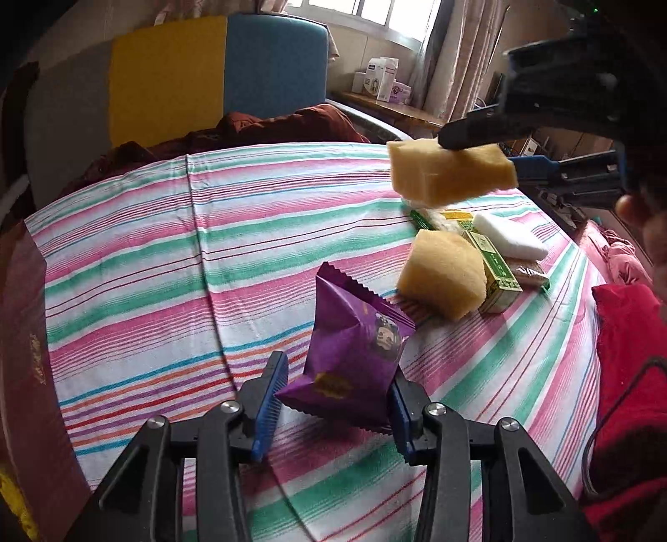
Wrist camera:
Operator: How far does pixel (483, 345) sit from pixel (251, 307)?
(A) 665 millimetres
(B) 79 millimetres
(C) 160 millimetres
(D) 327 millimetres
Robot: C
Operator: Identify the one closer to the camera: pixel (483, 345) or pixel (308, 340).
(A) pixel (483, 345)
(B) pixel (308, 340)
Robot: B
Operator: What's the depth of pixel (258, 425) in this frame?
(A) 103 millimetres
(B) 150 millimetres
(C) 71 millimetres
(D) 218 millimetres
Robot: C
